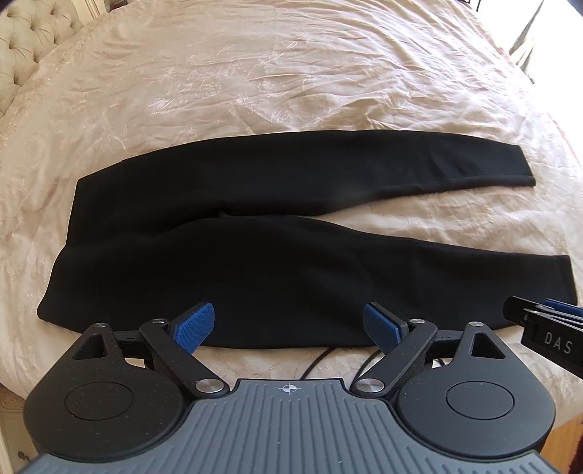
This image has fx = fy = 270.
**Tell me the distance between the camera and the spot at pixel x=506, y=216. Measure in cm. Use a full sentence.**
In camera coordinates, the spot at pixel x=506, y=216 has a depth of 32.2 cm.

**Camera distance of the spot at pixel x=509, y=190 (cm)? Use a full sentence.**
In this image, the depth of the spot at pixel x=509, y=190 is roughly 34.2 cm.

**please estimate depth for the spot at pixel x=412, y=275
Measure in cm. Use a full sentence.**
The scene depth at the spot at pixel x=412, y=275 is 29.7 cm.

**What depth would a depth sensor at the camera report for the spot at pixel x=165, y=97 (cm)? Use a full sentence.**
The spot at pixel x=165, y=97 is at a depth of 46.0 cm.

**Let me know whether the spot at pixel x=349, y=320 is farther from the camera than 20 cm.**
Yes

